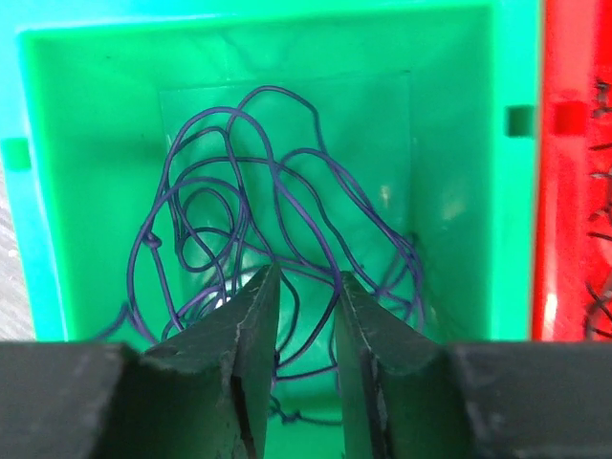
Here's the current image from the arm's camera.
- Is point (433,89) further back in the scene than point (592,296)?
- Nope
- Is point (464,166) further back in the scene than point (136,165)?
- Nope
- Is point (307,383) further back in the scene than point (262,72)?
- Yep
- distance camera point (322,57)
- Approx. 12.7 centimetres
- Straight-line distance, point (322,57) to point (262,72)?
- Approx. 2.6 centimetres
